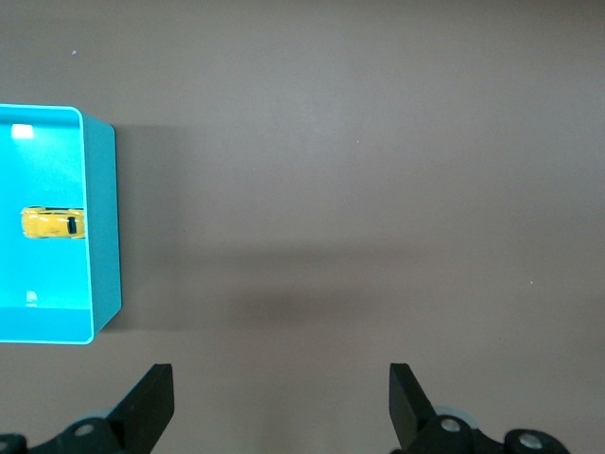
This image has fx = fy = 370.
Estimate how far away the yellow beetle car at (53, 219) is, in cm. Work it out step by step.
Real span ≈ 4.6 cm
Edge pixels: (53, 208), (53, 237)
Apparent span = 237 − 208 = 29 px
Depth = focal length × real span / apparent span = 370 × 4.6 / 29 = 58.7 cm
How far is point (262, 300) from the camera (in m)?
0.61
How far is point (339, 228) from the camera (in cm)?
59.0
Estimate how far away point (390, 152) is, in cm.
57.2
